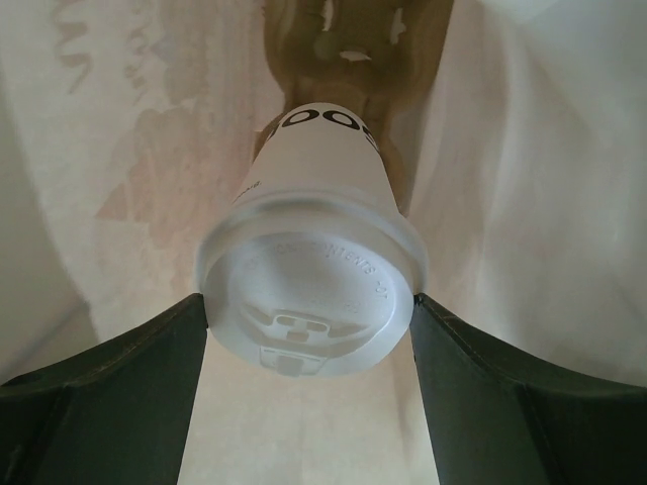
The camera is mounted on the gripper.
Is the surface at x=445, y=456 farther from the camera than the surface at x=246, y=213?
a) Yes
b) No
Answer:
b) No
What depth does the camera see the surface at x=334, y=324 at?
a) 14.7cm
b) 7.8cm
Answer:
a) 14.7cm
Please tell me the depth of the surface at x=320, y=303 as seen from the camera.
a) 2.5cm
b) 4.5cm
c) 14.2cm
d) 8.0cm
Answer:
c) 14.2cm
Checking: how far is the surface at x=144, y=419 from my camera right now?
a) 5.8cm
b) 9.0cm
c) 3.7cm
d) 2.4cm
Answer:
b) 9.0cm
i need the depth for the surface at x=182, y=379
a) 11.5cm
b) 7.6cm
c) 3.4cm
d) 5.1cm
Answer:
a) 11.5cm
